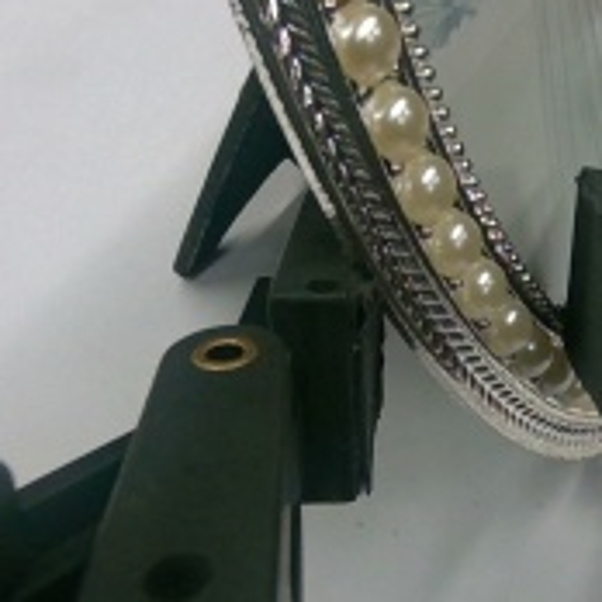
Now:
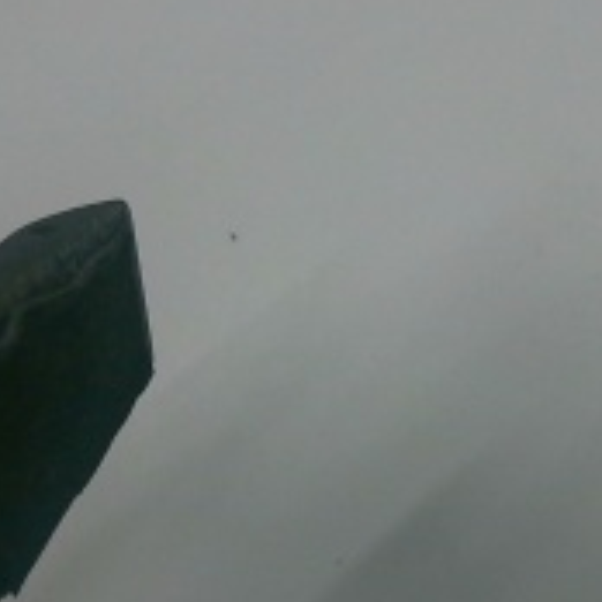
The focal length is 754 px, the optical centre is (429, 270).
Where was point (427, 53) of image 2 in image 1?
out of view
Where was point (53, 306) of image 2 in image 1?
on the gripper
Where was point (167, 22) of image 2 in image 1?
out of view
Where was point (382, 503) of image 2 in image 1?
out of view
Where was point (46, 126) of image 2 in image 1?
out of view
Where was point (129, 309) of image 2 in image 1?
on the gripper
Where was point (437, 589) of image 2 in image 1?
out of view
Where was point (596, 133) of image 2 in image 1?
out of view
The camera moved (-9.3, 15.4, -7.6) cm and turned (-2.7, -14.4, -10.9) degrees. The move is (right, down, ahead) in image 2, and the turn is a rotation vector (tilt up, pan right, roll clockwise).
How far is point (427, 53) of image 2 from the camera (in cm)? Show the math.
Same point in image 1: out of view, so can't triangulate
Depth by eye ≈ 20.3 cm
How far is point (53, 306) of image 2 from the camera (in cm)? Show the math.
Same point in image 1: it moves with the camera, so can't triangulate
Depth by eye ≈ 7.4 cm
